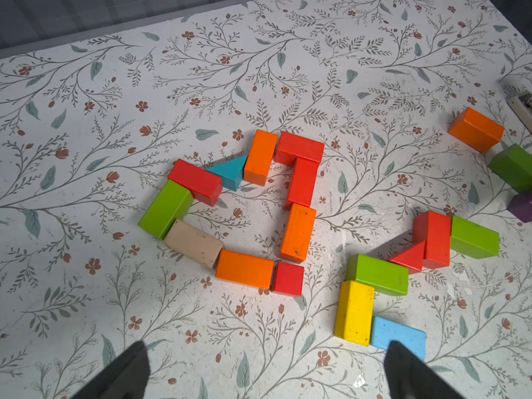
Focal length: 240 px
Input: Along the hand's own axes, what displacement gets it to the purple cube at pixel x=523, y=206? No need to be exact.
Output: In the end effector's frame, the offset from the fingertips to the purple cube at pixel x=523, y=206 is 35 centimeters right, 5 centimeters down and 24 centimeters forward.
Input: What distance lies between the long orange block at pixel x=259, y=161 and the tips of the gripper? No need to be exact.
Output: Around 24 centimeters to the long orange block at pixel x=259, y=161.
